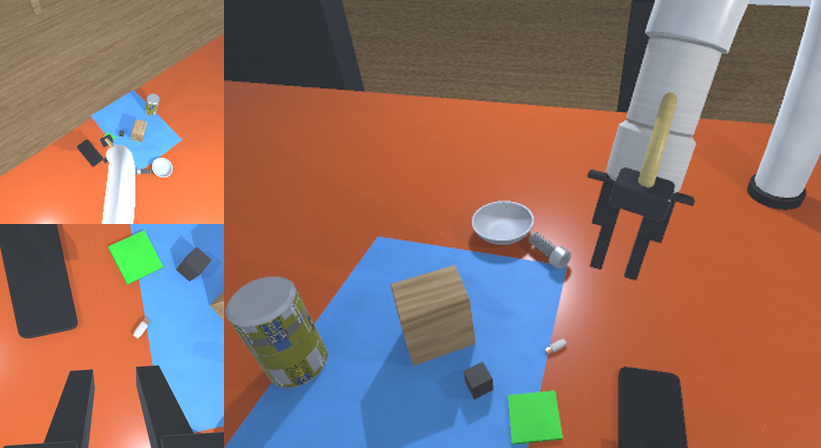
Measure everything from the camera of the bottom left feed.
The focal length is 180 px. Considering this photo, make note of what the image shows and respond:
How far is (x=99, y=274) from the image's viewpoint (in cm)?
22.7

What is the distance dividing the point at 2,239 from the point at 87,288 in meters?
0.11

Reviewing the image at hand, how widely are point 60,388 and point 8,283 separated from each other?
135 mm

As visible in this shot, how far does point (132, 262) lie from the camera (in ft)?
0.75

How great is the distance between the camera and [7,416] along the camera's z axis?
0.21 metres

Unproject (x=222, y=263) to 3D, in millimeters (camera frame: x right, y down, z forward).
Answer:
(151, -100, 246)

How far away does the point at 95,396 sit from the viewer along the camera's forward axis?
0.721 feet

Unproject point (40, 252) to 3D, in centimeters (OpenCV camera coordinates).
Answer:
(-8.5, -9.8, 21.2)

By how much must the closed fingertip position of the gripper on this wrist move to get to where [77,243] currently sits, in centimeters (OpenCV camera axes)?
(-4.5, -14.0, 11.8)

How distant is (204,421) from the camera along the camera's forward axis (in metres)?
0.23

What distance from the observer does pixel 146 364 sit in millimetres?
229

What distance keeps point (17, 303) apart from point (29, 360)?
0.221ft

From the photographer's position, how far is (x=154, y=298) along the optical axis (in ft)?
0.77

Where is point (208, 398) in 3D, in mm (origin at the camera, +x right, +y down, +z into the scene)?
(126, 82, 235)

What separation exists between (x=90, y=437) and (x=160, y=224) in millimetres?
285

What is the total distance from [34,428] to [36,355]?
0.280ft

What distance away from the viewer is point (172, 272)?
0.24m

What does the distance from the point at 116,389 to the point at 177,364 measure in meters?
0.09

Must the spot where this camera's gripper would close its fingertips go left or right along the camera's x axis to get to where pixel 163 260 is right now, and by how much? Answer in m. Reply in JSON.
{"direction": "right", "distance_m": 0.066}

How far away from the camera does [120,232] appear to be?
23.3 centimetres
